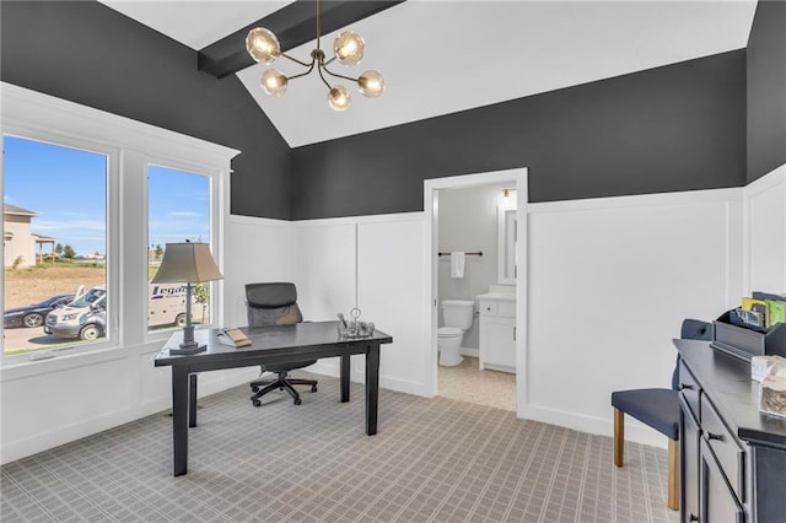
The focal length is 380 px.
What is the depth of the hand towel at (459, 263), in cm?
529.3
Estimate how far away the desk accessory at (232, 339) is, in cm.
271.9
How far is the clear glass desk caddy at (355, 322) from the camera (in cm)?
299.2
